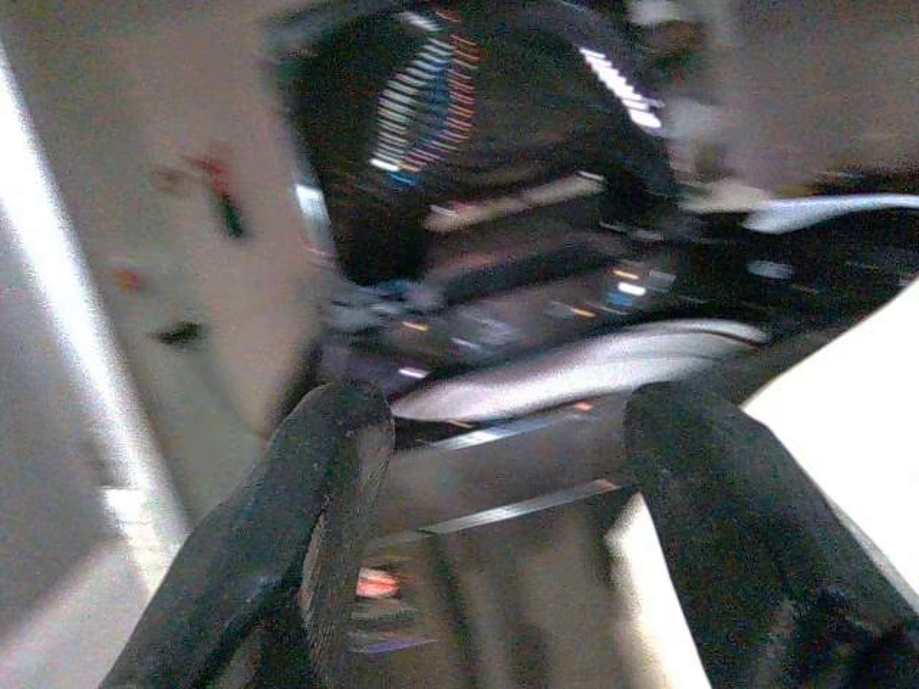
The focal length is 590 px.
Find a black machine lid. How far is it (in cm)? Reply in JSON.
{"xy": [422, 106], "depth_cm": 63.2}
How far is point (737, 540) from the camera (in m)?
0.07
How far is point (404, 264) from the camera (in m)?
0.68
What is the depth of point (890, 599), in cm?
5.6
